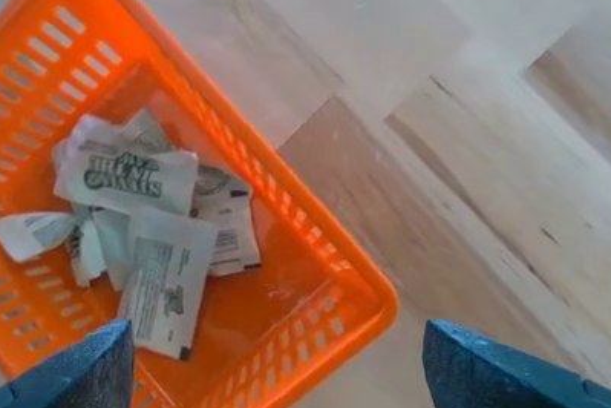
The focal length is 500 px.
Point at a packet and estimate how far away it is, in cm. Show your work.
Location: (172, 238)
Edge pixels: (130, 276), (202, 292)
Apparent size = √((202 − 130)² + (292 − 276)²) = 74 px
Physical size ≈ 3.0 cm
Distance = focal length × physical size ÷ apparent size = 500 × 3.0 ÷ 74 = 20.3 cm
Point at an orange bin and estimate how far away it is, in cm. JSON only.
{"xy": [75, 54], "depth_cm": 18.7}
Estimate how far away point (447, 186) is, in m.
0.19
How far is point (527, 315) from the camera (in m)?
0.19
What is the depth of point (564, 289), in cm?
18.7
